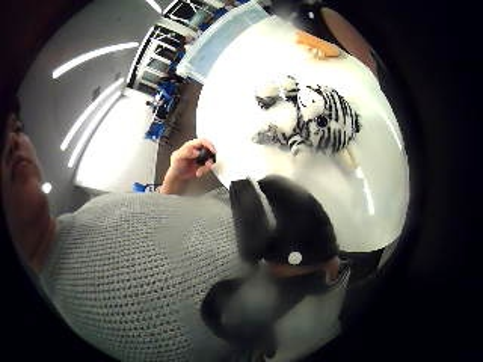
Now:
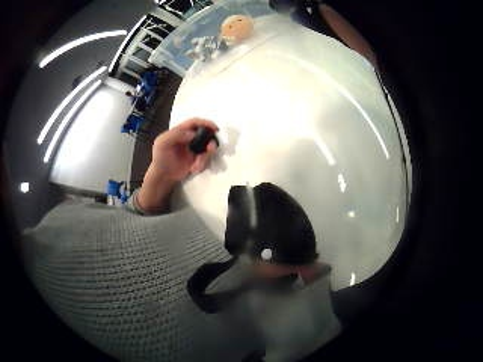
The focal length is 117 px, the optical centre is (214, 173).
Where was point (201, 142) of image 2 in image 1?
moved
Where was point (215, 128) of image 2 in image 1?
moved
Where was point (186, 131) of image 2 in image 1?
moved
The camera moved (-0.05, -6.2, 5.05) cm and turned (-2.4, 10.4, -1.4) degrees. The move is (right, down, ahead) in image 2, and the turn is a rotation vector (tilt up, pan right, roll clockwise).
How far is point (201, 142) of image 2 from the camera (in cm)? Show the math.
Same point in image 1: it moved, so can't triangulate
Depth ≈ 20.3 cm
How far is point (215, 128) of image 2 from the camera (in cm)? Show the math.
Same point in image 1: it moved, so can't triangulate
Depth ≈ 21.0 cm
